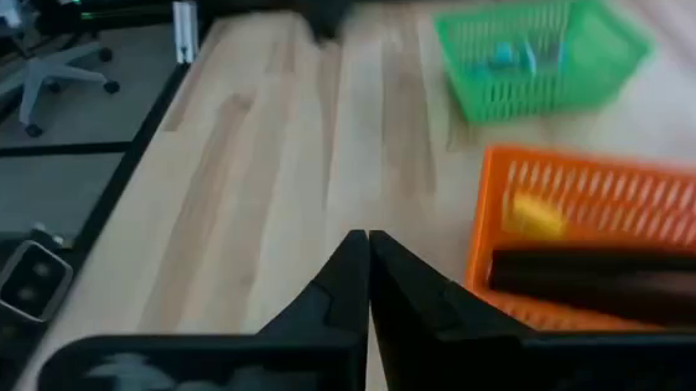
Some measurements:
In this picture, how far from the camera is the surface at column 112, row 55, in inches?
86.1 inches
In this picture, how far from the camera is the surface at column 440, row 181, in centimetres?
32.1 centimetres
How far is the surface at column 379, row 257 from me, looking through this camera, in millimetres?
90 millimetres
